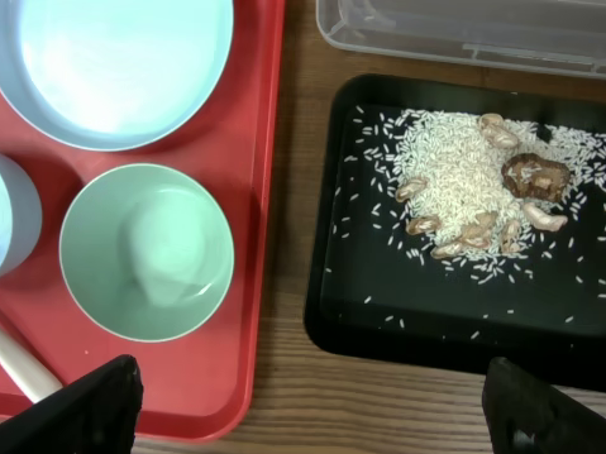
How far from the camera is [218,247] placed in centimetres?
31.0

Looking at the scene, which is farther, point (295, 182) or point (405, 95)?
point (295, 182)

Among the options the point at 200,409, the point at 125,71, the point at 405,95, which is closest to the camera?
the point at 405,95

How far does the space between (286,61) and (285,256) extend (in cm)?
14.5

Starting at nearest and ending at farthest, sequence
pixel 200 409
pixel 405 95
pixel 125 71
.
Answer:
1. pixel 405 95
2. pixel 125 71
3. pixel 200 409

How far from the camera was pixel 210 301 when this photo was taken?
0.30 metres

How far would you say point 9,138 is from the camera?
32.1 cm

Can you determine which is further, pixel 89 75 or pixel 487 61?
pixel 89 75

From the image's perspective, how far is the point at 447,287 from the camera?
303 millimetres

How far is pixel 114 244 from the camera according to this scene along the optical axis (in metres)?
0.31

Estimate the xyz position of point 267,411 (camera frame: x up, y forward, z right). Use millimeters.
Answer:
(-146, 325, -28)

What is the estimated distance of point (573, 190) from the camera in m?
0.29

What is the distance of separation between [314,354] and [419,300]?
91 mm

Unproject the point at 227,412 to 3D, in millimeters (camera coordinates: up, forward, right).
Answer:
(-145, 321, -59)

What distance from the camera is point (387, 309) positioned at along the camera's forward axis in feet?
1.01

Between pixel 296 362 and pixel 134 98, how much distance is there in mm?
236

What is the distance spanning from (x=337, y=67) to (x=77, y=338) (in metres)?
0.29

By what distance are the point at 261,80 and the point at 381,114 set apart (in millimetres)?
92

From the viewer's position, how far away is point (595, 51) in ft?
0.92

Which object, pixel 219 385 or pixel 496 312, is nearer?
pixel 496 312

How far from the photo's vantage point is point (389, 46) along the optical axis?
0.951 ft

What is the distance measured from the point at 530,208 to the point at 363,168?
0.12 meters

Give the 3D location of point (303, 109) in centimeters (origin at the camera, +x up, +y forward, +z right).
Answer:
(8.7, 30.4, 0.0)
